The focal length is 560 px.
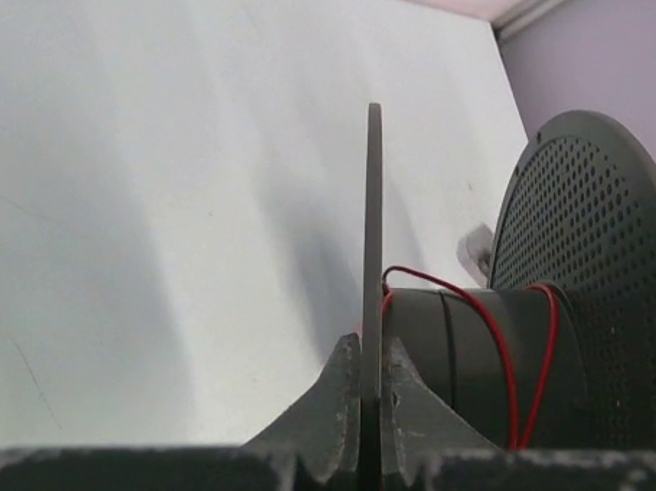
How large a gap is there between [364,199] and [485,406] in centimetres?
39.9

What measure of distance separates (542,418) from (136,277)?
0.306m

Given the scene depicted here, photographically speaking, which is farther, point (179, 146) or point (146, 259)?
point (179, 146)

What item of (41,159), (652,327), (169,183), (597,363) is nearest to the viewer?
(652,327)

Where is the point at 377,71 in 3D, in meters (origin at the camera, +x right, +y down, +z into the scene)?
(0.054, -0.190, 0.625)

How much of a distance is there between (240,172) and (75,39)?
0.478ft

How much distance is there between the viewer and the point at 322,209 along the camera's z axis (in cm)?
51.8

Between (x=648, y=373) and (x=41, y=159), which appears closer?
(x=648, y=373)

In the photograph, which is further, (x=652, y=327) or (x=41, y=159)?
(x=41, y=159)

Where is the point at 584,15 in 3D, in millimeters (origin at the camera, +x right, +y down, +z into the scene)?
(362, -326, 783)

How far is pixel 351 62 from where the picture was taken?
60.1cm

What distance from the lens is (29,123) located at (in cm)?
38.7

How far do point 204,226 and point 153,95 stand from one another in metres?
0.107

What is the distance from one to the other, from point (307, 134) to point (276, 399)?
0.245 m

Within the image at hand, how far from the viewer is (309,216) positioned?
507 mm

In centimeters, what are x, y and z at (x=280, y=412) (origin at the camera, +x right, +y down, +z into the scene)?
(-3.6, 12.9, 43.2)

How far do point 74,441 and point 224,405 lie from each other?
0.100 meters

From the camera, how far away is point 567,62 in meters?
0.809

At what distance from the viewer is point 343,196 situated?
21.22 inches

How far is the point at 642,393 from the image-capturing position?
135mm

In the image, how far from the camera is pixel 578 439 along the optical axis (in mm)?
161

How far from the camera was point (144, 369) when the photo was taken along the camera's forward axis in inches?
15.03

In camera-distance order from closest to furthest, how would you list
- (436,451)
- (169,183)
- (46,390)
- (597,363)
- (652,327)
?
(436,451) → (652,327) → (597,363) → (46,390) → (169,183)
